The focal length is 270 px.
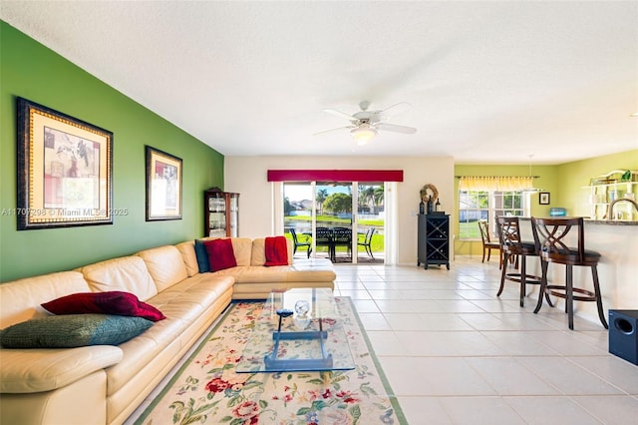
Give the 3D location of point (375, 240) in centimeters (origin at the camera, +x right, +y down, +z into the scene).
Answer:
(137, 69, 643)

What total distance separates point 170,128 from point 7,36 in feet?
6.46

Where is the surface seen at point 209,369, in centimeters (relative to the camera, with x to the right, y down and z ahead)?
(-85, 122, 207)

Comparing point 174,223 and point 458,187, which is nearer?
point 174,223

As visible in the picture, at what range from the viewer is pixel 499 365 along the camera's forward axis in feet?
6.93

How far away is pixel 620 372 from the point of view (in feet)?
6.55

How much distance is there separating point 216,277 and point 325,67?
2555 millimetres

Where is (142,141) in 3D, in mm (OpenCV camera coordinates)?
(-2039, -821, 3055)

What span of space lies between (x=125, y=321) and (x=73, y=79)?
2.01m

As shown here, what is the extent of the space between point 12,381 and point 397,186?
5871 mm

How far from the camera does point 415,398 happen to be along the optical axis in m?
1.74

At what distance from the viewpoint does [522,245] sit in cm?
344

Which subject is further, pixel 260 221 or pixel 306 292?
pixel 260 221

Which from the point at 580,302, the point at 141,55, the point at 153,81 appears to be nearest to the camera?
the point at 141,55

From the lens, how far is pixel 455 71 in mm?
2268

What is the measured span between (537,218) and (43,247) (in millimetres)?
4658

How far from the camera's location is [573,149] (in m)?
5.12

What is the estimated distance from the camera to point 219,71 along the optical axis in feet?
7.43

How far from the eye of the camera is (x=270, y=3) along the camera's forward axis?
153 cm

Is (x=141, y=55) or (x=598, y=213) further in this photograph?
(x=598, y=213)

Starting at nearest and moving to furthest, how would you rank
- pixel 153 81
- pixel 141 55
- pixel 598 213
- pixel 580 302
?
pixel 141 55
pixel 153 81
pixel 580 302
pixel 598 213

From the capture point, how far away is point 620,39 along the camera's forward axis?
1.84 metres

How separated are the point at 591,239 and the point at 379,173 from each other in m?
3.56
